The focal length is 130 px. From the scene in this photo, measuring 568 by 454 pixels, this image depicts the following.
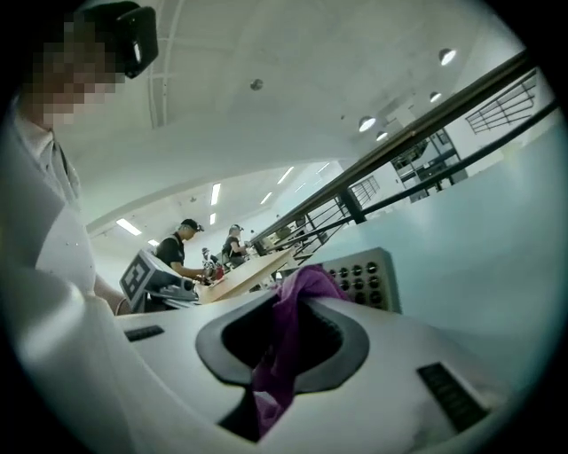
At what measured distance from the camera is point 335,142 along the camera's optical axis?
400.1 cm

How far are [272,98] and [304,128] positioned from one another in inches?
49.39

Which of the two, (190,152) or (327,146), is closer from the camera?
(190,152)

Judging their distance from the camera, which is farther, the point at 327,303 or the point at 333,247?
the point at 333,247

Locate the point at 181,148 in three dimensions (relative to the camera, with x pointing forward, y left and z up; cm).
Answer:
(165.2, 163.9, 118.0)

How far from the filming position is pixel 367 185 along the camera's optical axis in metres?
4.96

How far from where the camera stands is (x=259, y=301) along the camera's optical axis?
8.1cm

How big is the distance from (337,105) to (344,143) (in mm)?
1755

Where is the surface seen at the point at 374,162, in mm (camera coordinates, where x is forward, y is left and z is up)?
(498, -398, 266)

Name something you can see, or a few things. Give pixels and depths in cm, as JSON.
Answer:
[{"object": "cloth", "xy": [294, 329], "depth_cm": 8.4}]

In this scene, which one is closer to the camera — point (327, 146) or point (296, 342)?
point (296, 342)

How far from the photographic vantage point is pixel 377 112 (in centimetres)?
321.3

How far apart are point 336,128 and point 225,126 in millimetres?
3284

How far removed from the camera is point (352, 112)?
307.1cm

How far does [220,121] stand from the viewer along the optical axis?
6.692ft

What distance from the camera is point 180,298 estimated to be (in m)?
0.14

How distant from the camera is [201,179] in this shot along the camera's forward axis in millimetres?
1837

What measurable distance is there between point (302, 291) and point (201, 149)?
2.56 meters
